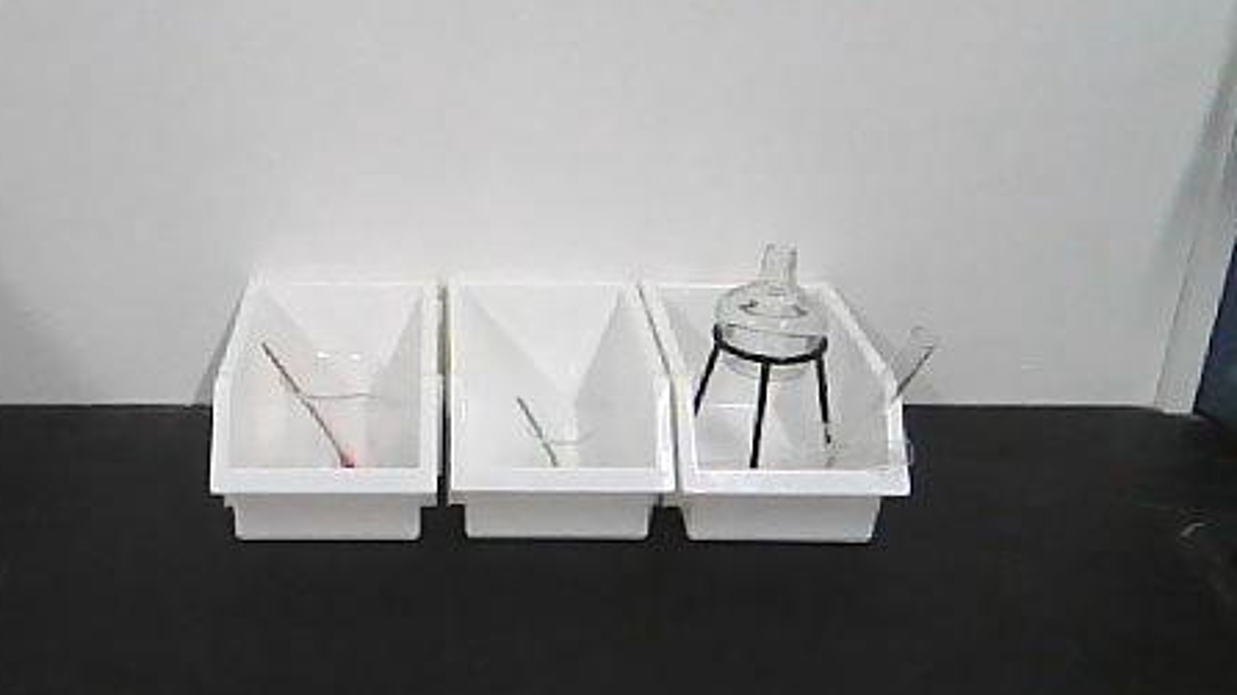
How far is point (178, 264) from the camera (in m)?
1.100
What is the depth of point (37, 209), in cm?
107.7
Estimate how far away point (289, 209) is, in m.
1.081
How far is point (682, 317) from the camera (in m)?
1.096
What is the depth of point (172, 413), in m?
1.138
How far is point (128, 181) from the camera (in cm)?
106.9
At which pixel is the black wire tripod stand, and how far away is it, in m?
(806, 355), 1.047 m
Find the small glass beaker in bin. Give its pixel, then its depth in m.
(333, 377), 1.117 m
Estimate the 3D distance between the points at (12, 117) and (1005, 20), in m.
0.764
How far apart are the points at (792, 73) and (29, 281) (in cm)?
62.4
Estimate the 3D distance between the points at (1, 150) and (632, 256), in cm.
50.6
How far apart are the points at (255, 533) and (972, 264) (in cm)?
61.6
